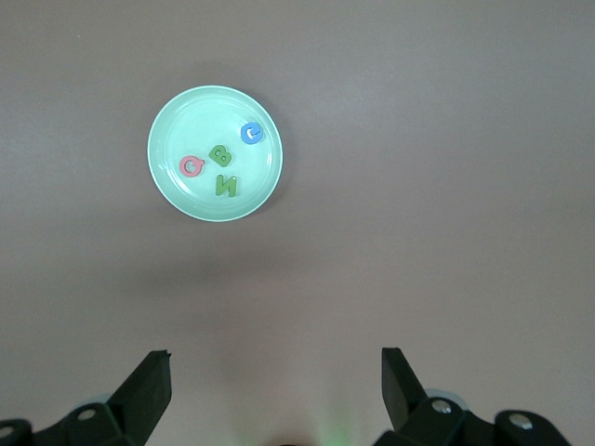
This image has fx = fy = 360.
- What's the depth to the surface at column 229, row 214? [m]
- 0.556 metres.
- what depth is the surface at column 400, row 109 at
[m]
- 0.545 metres.
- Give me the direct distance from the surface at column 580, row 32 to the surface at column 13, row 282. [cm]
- 96.8 centimetres.
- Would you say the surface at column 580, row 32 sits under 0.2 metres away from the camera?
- No.
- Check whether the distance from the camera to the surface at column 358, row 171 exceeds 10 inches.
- Yes.
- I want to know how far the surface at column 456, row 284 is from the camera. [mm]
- 610 millimetres.
